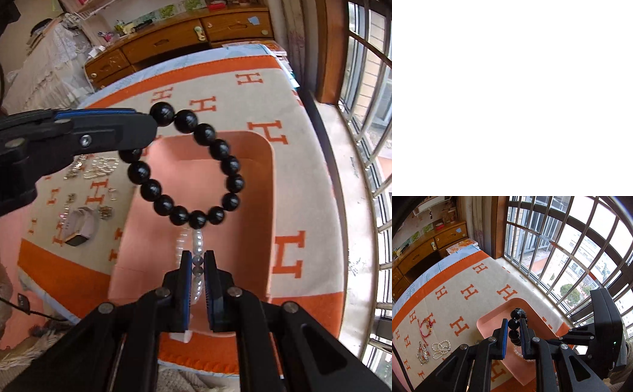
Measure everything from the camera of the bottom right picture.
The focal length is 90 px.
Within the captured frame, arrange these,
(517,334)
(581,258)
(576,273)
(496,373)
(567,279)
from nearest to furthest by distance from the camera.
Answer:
(517,334), (496,373), (581,258), (576,273), (567,279)

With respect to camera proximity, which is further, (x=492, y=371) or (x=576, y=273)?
(x=576, y=273)

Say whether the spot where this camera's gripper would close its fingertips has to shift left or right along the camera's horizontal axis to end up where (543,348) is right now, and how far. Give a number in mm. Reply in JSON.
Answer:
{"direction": "right", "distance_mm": 26}

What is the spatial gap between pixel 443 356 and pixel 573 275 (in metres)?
0.681

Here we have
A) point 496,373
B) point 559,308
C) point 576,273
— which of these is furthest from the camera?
point 559,308

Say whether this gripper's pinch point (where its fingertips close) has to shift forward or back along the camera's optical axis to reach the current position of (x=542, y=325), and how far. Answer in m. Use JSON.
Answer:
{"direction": "forward", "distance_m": 0.076}

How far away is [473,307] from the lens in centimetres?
24.9

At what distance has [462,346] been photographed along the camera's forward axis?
6.5 centimetres

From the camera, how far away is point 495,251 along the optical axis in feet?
2.676

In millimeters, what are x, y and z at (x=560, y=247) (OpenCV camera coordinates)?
(268, -283, 404)

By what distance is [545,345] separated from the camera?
68 mm

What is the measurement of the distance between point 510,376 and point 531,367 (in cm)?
5.7

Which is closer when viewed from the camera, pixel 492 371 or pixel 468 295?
pixel 492 371

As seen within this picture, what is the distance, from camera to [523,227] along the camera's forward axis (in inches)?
20.01

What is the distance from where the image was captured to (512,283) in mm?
303

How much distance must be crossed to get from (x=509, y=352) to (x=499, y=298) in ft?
0.505

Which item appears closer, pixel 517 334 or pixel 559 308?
pixel 517 334

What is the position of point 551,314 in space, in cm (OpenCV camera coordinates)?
(11.8, 4.9, 26.0)

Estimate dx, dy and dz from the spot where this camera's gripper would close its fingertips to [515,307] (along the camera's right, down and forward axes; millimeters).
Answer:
(11, -9, 129)

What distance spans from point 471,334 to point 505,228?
82.1cm

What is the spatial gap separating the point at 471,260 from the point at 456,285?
0.137 metres

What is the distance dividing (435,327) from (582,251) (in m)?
0.680

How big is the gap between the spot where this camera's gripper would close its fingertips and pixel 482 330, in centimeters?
12.0

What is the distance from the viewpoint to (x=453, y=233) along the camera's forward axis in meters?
0.584

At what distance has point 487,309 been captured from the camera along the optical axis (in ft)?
0.819

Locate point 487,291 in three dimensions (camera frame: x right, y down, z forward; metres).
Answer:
(-0.074, -0.021, 0.279)

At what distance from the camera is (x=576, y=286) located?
0.458 meters
